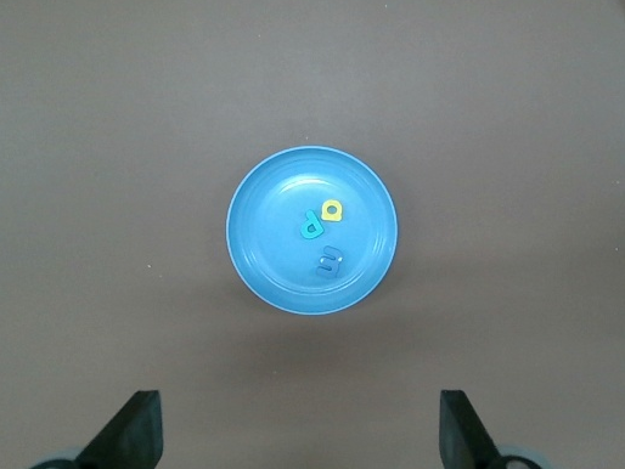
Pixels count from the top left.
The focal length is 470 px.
Straight-line range from the fingertips to the blue plate at pixel (x=310, y=260): 0.404m.
